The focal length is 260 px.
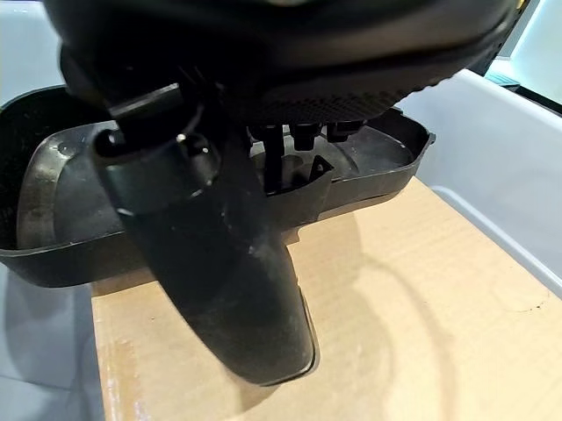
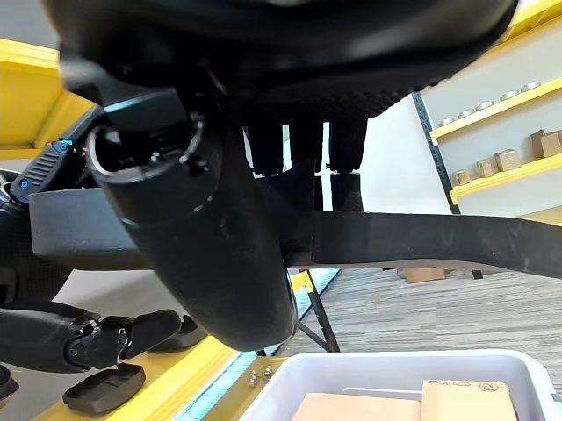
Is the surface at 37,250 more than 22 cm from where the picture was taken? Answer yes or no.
No.
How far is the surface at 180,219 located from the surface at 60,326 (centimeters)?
About 14.9 cm.
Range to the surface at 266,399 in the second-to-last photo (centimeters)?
About 12.8 cm.
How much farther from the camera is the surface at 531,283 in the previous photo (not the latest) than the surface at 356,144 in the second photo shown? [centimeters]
8.1 cm.
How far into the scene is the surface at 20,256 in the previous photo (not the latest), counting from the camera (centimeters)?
About 11.5 cm.
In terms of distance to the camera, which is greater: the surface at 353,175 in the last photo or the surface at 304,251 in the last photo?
The surface at 353,175 in the last photo.
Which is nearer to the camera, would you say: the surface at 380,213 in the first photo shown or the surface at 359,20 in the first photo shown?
The surface at 359,20 in the first photo shown.
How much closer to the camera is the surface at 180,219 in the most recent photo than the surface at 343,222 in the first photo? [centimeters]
15.3 cm.
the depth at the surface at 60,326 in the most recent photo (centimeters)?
About 14.9 cm.
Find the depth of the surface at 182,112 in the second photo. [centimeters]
About 5.3 cm.
